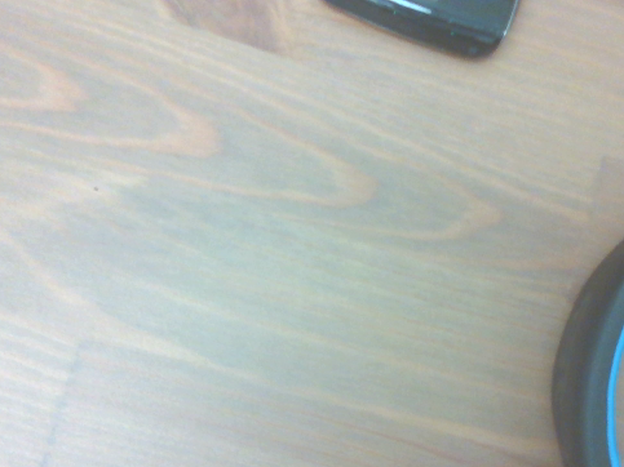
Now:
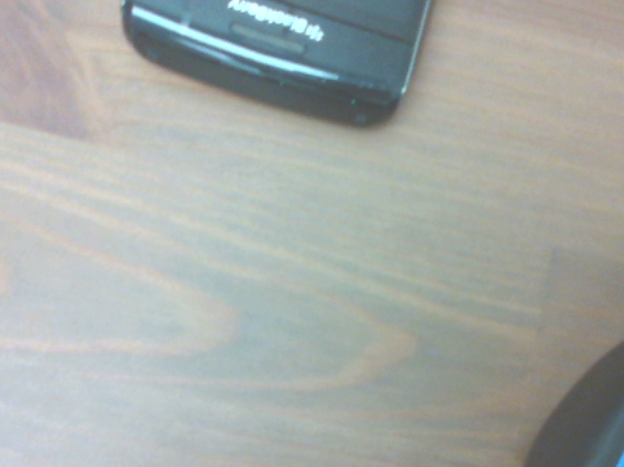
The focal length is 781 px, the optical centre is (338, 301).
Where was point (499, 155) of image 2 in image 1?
[567, 87]
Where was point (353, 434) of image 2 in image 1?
[451, 273]
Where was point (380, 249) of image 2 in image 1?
[478, 146]
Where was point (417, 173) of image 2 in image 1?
[508, 95]
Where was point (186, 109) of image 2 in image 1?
[348, 37]
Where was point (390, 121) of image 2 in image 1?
[490, 57]
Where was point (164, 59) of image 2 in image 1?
[340, 0]
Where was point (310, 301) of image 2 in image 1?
[426, 177]
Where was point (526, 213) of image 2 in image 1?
[584, 129]
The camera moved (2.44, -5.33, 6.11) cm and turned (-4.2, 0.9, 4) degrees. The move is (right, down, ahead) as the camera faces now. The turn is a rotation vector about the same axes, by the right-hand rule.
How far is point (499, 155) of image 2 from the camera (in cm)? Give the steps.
In image 1: (567, 87)
Lens distortion: small
Without the rotation = (567, 87) rotated by (4.2, -0.9, -4) degrees = (541, 10)
Parallax in y = 10 - 155 = -145 px
Pixels from centre = 10 - 301 = -291 px
Depth = (focal length × move down - pixels from centre × move ahead) / parallax = (781 × (-5.33) - (-291) × 6.11) / (-145) = (-4162.73 - (-1778.01)) / (-145) = -2384.72 / (-145) = 16.4 cm
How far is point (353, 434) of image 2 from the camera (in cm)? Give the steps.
In image 1: (451, 273)
Lens distortion: small
Without the rotation = (451, 273) rotated by (4.2, -0.9, -4) degrees = (435, 208)
Parallax in y = 208 - 434 = -226 px
Pixels from centre = 208 - 301 = -93 px
Depth = (focal length × move down - pixels from centre × move ahead) / parallax = (781 × (-5.33) - (-93) × 6.11) / (-226) = (-4162.73 - (-568.23)) / (-226) = -3594.5 / (-226) = 15.9 cm
